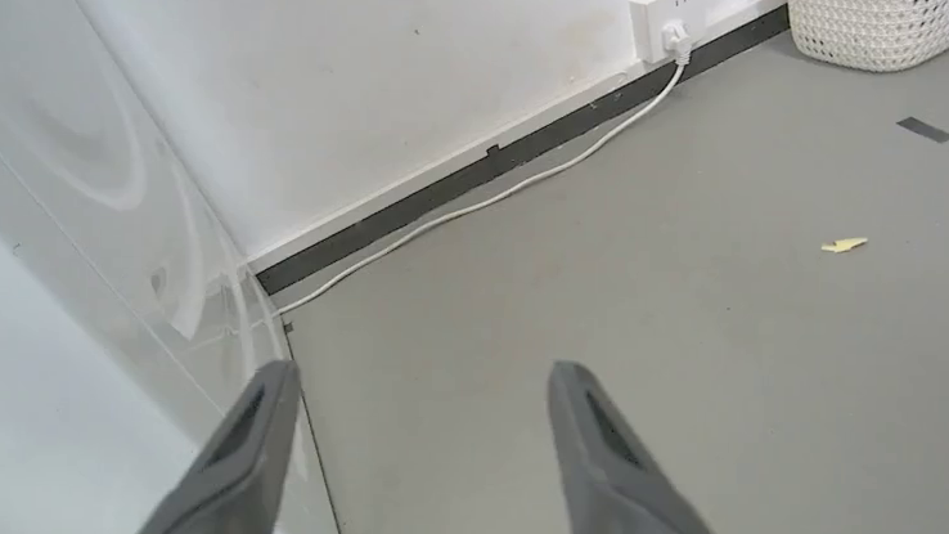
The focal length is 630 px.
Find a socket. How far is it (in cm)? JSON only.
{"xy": [669, 0], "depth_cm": 84.9}
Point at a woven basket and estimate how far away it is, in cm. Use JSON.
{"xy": [886, 17], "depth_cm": 75.3}
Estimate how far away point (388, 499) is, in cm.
64.1
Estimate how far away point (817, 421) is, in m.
0.534
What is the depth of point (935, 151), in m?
0.685
